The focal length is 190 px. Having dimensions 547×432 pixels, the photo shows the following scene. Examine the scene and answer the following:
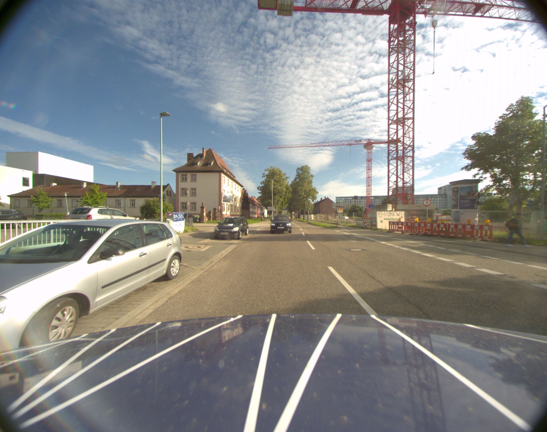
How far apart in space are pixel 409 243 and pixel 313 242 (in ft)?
16.8

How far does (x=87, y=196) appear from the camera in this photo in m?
38.9

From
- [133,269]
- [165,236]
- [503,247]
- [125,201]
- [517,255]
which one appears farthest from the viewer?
[125,201]

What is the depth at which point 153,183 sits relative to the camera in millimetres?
47317

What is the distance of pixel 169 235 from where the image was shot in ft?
16.1

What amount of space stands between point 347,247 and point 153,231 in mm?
7788

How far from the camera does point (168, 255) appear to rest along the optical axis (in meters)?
4.43

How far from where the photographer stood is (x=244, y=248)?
9975 mm

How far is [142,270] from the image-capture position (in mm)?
3564

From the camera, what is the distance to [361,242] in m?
10.7

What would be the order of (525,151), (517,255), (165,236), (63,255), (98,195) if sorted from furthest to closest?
(98,195) > (525,151) > (517,255) > (165,236) > (63,255)

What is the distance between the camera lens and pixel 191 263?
6.66 meters

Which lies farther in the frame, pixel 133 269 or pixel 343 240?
pixel 343 240

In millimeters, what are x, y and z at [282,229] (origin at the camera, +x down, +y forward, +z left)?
(1048, 17224, -694)

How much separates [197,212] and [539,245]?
4716cm

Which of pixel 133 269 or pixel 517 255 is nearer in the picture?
pixel 133 269

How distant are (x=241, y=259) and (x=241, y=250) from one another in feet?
6.17

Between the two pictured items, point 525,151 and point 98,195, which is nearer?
point 525,151

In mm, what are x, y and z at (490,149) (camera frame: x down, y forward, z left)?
(-4579, 12825, -14443)

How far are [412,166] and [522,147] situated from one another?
30.3 feet

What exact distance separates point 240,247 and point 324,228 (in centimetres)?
1405

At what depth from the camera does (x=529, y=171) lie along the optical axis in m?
11.3

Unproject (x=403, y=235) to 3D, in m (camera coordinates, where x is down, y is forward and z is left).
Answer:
(1.39, 15.22, -10.23)
